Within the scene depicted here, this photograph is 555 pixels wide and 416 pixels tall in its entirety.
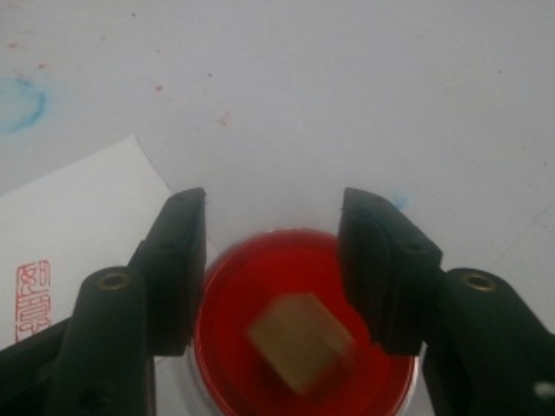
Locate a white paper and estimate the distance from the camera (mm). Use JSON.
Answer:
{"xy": [7, 252], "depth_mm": 146}

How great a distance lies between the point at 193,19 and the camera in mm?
242

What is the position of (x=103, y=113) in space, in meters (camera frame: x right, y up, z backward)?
(-0.092, 0.050, -0.191)

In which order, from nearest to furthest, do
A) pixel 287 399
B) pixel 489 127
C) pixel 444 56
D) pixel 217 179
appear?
pixel 287 399
pixel 217 179
pixel 489 127
pixel 444 56

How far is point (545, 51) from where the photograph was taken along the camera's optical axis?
25.6cm

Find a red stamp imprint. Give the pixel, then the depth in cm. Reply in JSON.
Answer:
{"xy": [33, 300], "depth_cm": 13.7}

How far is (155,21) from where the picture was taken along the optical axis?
23.7 centimetres

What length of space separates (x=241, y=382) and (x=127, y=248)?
7.2 cm

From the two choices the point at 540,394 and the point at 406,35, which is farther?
the point at 406,35

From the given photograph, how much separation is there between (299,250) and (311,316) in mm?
29

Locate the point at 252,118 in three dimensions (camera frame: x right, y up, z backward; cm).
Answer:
(-1.4, 4.7, -20.0)

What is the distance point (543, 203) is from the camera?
0.621ft

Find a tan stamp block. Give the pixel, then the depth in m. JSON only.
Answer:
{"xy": [302, 342], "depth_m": 0.120}

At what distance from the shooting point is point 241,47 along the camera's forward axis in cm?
23.1

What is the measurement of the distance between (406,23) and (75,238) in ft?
0.801

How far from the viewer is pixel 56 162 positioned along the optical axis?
0.564ft

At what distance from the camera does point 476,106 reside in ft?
0.727

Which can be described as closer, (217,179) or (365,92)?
(217,179)

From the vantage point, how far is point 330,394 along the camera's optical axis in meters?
0.121

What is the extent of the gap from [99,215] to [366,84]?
162 millimetres
